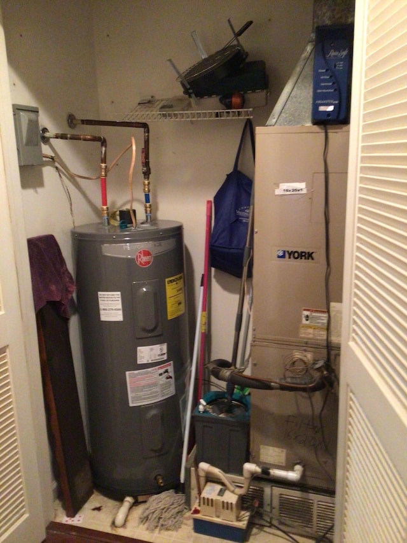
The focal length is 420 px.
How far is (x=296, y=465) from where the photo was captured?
1.73m

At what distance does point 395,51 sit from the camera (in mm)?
857

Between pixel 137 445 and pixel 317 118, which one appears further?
pixel 137 445

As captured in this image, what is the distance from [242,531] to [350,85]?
5.79 ft

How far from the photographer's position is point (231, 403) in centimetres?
195

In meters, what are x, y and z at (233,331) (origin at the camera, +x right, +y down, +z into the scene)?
(0.16, 0.33, 2.31)

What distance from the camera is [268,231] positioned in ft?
5.39

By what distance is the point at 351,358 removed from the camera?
1.17 metres

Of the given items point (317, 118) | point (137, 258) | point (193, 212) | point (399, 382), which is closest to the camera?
point (399, 382)

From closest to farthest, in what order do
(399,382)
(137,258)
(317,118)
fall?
(399,382) → (317,118) → (137,258)

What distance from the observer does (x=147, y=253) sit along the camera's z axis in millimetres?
1816

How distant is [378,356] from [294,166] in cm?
83

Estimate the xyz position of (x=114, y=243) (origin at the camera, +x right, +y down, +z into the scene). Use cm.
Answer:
(-37, -12, 179)

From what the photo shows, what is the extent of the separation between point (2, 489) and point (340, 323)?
1398 mm

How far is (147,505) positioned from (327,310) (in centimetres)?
122

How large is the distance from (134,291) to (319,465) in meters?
1.05

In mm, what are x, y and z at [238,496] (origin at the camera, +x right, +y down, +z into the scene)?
(145, 922, 1745)

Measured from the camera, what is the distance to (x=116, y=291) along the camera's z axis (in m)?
1.82

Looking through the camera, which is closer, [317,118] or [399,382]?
[399,382]

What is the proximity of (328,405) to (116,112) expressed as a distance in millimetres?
1780

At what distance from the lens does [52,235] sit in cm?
186

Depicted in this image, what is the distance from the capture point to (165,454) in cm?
202

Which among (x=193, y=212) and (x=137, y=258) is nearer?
(x=137, y=258)
